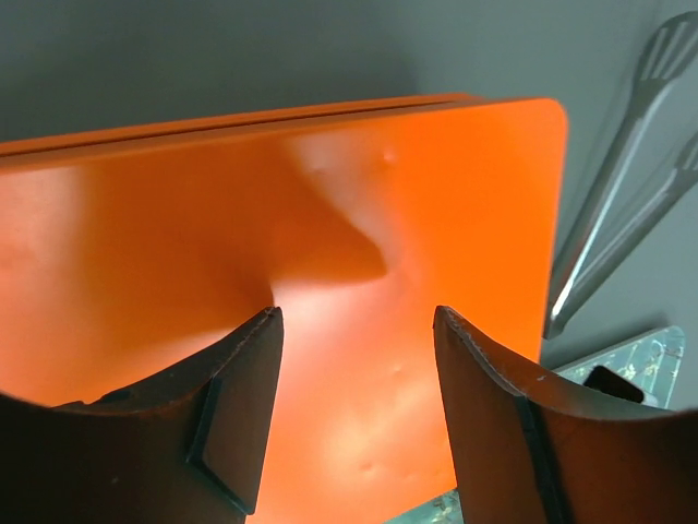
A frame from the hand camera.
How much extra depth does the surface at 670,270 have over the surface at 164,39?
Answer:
27.9 cm
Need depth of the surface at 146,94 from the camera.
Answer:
18.8 cm
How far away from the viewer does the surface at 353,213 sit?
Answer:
14.8 cm
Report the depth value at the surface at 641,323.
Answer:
46.8 cm
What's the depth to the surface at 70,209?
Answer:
11.0 cm
